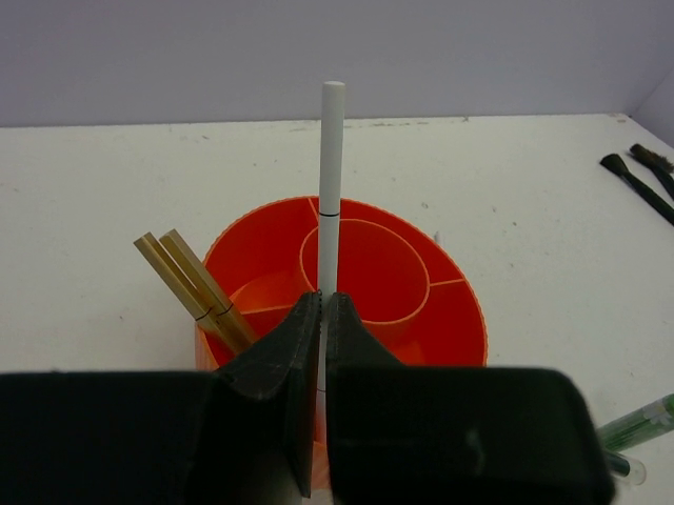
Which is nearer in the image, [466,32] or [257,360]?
[257,360]

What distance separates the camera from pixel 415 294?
21.6 centimetres

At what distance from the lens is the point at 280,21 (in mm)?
388

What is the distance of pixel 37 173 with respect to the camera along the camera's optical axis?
1.077ft

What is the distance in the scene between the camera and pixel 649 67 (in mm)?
732

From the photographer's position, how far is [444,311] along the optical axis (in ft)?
0.778

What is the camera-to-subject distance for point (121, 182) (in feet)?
1.132

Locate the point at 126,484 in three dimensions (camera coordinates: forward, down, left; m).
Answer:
(0.029, 0.016, 0.015)

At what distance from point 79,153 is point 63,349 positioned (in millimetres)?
193

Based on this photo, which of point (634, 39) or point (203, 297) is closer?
point (203, 297)

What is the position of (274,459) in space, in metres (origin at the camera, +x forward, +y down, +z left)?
(0.062, 0.031, 0.010)

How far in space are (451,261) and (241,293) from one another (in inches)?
4.85

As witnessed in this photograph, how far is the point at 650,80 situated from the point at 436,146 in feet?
1.822

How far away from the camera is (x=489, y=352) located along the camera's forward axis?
1.077ft

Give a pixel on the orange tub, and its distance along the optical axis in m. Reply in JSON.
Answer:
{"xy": [458, 316], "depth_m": 0.231}

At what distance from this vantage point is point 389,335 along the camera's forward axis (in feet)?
0.612

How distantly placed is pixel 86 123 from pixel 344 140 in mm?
261

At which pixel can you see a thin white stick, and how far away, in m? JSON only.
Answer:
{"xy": [331, 179], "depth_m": 0.129}

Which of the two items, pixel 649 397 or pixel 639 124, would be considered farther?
pixel 639 124
